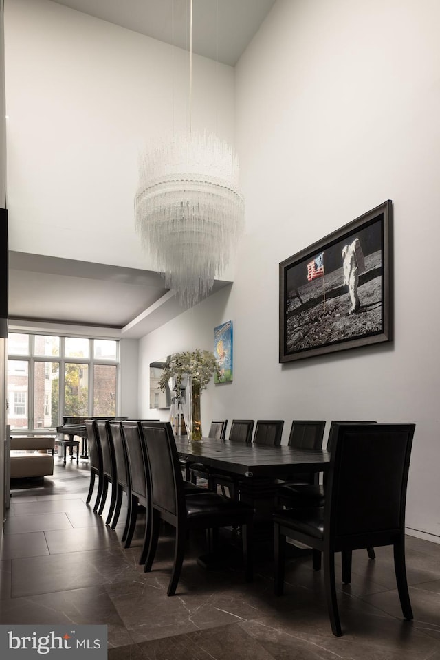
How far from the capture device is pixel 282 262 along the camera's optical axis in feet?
19.6

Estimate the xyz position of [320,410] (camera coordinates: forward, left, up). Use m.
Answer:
(5.18, -1.05, -0.84)

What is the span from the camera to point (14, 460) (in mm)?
6629

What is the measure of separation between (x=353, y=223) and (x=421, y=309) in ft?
4.06

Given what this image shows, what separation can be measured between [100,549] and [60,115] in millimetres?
5691

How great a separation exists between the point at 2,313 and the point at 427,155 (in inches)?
139

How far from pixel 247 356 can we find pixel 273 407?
3.16 ft

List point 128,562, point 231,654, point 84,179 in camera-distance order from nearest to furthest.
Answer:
1. point 231,654
2. point 128,562
3. point 84,179

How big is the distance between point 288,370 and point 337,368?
95cm

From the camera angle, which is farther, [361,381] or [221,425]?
[221,425]

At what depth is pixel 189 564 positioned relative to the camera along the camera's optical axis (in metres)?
3.04

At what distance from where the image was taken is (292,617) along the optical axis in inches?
88.4

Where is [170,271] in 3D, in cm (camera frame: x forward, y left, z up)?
(523, 52, 61)

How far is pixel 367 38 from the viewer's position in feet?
15.9

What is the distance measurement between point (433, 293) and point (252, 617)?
8.92 feet

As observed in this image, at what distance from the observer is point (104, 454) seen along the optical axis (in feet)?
15.5

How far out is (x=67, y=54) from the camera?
22.8 ft

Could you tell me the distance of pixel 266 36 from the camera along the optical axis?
22.7ft

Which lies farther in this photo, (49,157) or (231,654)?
(49,157)

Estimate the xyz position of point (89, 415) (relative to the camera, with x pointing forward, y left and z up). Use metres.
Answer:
(13.07, 3.46, -2.26)

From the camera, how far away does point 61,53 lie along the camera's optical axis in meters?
6.90

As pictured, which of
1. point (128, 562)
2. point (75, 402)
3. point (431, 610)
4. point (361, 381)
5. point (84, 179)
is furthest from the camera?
point (75, 402)

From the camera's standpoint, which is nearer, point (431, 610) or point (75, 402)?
point (431, 610)
